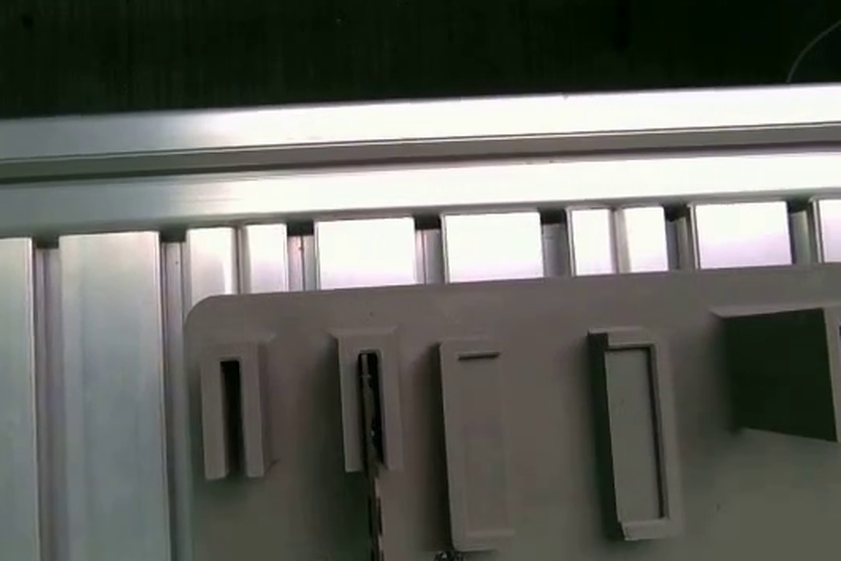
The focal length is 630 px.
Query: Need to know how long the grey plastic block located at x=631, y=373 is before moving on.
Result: 0.059 m
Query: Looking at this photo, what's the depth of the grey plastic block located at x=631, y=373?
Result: 0.178 m
